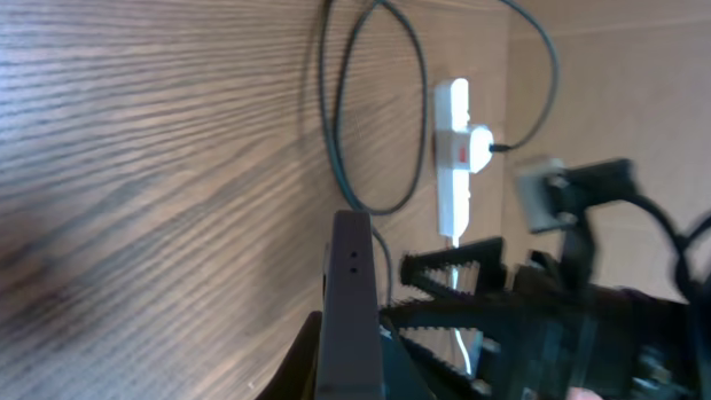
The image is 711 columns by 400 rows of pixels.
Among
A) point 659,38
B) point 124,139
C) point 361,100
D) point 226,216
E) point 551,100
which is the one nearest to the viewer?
point 124,139

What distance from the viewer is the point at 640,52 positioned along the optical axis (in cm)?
63.6

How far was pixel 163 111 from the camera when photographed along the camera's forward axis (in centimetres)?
17.5

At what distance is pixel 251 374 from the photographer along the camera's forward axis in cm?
24.3

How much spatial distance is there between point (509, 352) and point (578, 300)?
0.146 ft

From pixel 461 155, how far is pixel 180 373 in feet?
1.180

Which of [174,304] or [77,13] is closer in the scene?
[77,13]

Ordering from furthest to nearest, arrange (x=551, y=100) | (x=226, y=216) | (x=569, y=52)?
(x=551, y=100) → (x=569, y=52) → (x=226, y=216)

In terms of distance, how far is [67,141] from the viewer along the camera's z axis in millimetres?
144

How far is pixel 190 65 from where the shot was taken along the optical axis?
0.184m

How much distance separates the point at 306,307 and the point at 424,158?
0.242m

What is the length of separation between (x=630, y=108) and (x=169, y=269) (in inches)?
31.23

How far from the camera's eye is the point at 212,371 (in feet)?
0.711

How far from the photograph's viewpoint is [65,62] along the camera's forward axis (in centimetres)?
14.1

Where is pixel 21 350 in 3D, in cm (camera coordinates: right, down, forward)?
(-12.6, 5.7, 13.9)

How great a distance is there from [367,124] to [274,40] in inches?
4.82

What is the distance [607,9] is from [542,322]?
708 mm

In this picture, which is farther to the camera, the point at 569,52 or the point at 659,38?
the point at 569,52

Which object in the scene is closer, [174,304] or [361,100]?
[174,304]

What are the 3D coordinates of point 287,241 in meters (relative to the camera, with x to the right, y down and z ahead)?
(-0.047, 0.029, 0.258)

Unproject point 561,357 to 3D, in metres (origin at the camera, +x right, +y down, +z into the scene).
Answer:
(0.095, 0.073, 0.171)

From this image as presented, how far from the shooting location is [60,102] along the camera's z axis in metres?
0.141

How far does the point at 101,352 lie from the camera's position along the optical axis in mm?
163
